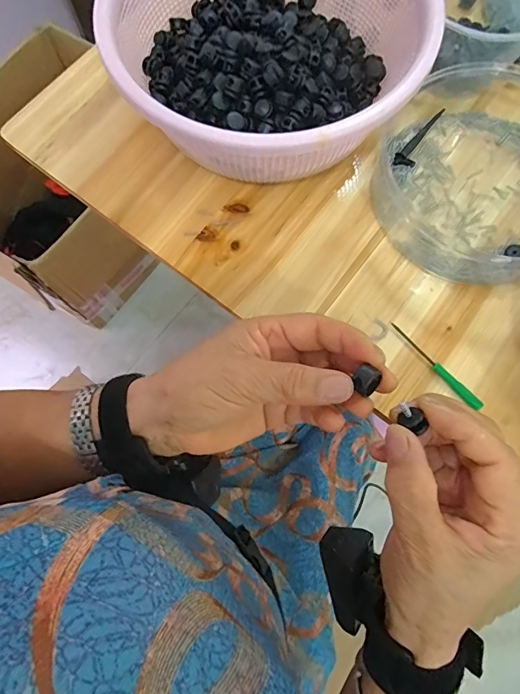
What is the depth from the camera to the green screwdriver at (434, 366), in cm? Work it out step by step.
Opposite edges: (391, 326), (482, 408)
Actual size across the view ≈ 10.5 cm
Apparent size = sqrt((482 - 391)^2 + (408 - 326)^2) = 122 px
Focal length ≈ 430 px
Depth = focal length * actual size / apparent size = 430 * 10.5 / 122 = 37.0 cm
